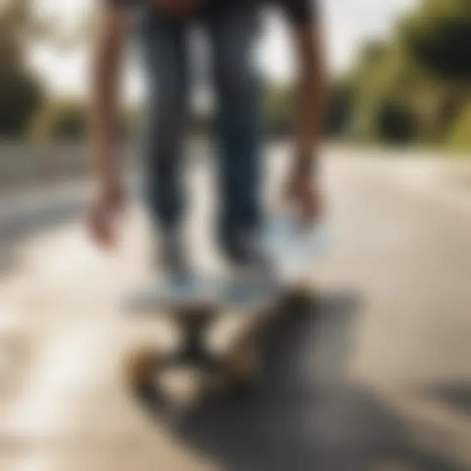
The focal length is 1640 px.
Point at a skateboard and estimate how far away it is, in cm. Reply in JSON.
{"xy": [199, 320], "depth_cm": 288.4}
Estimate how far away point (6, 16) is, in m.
3.38
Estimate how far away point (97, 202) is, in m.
2.91
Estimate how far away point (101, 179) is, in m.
2.90
